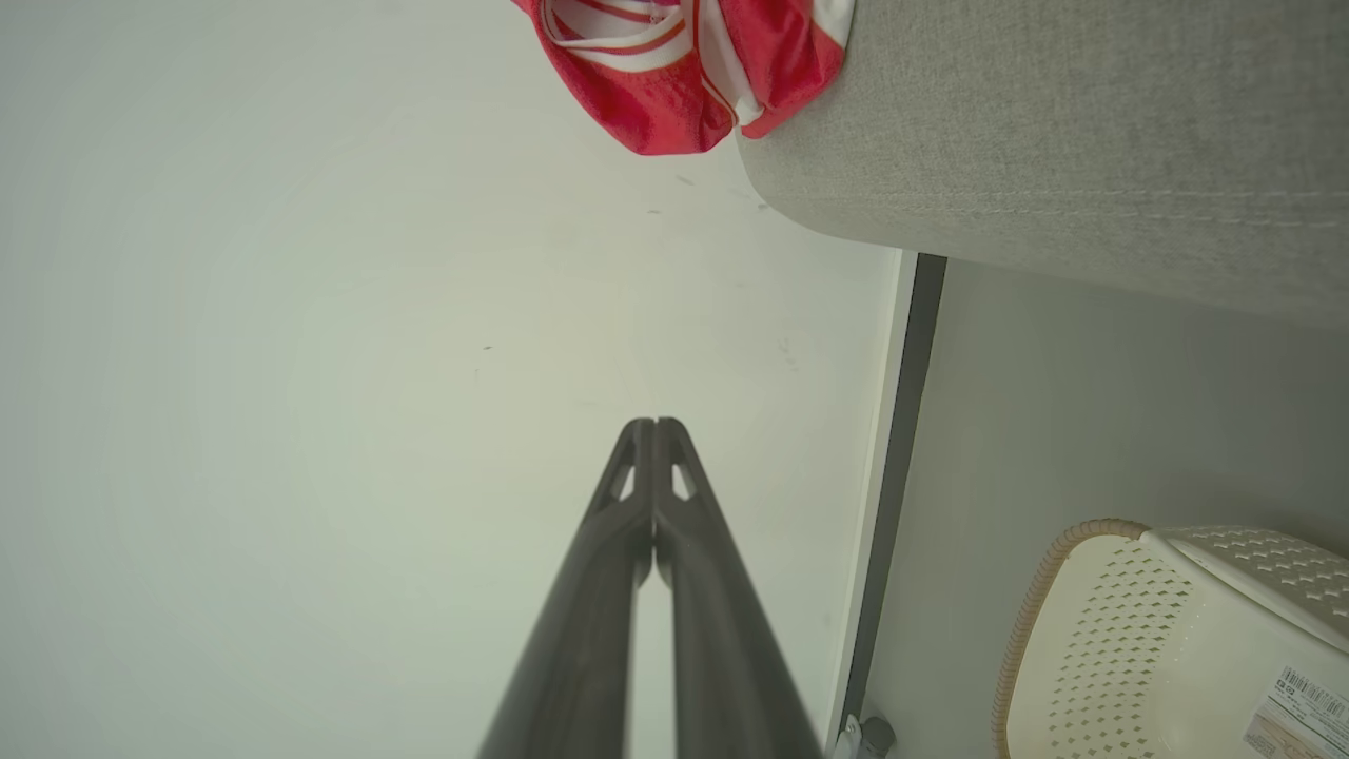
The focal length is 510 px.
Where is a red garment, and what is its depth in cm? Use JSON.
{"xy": [681, 70], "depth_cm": 22.7}
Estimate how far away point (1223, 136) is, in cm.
10.6
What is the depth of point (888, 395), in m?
0.71
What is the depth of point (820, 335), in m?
0.67
